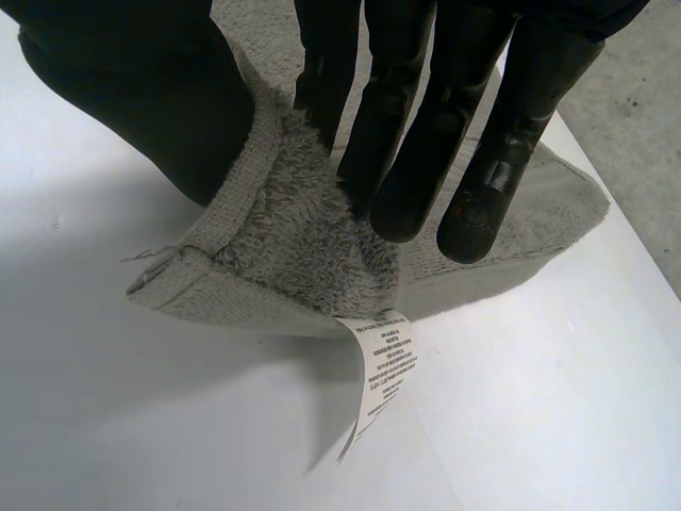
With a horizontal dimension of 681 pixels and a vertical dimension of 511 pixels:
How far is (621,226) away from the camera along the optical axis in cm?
53.8

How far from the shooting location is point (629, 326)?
416 mm

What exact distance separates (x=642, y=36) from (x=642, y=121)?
10.3 centimetres

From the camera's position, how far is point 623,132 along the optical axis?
55.2cm

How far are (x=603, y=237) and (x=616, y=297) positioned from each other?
0.090m

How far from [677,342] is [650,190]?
198 millimetres

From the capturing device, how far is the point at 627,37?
0.529 m

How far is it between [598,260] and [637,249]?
0.449 ft

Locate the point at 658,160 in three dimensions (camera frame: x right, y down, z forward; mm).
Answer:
(413, -118, 533)

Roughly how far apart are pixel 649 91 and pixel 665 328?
29.6 cm

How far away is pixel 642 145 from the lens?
541 mm

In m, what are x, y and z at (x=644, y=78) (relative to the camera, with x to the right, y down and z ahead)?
(0.389, -0.220, 0.525)

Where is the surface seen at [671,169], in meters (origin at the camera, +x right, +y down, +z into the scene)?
(0.424, -0.104, 0.525)

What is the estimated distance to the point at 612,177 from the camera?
1.871 ft

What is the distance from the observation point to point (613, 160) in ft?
1.855

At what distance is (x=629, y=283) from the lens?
1.545ft

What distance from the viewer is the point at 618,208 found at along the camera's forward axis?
563 mm
